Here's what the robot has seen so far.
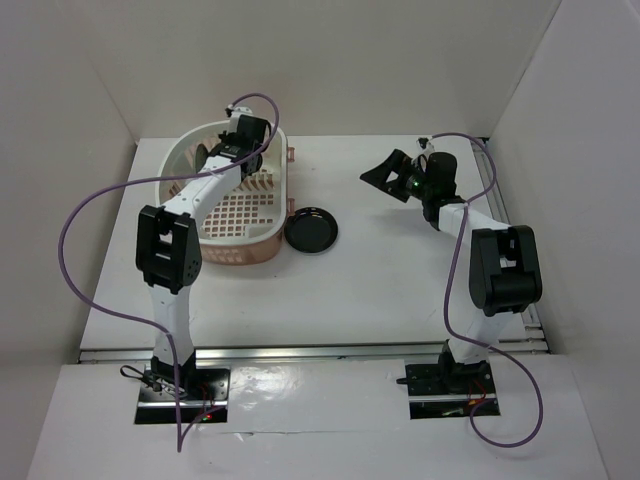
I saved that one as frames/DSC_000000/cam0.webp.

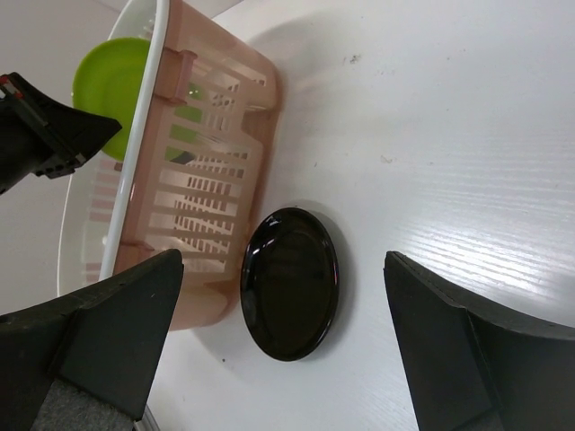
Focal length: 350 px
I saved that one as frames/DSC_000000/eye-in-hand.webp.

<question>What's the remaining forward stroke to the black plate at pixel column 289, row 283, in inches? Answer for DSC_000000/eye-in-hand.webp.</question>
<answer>3.7 inches</answer>
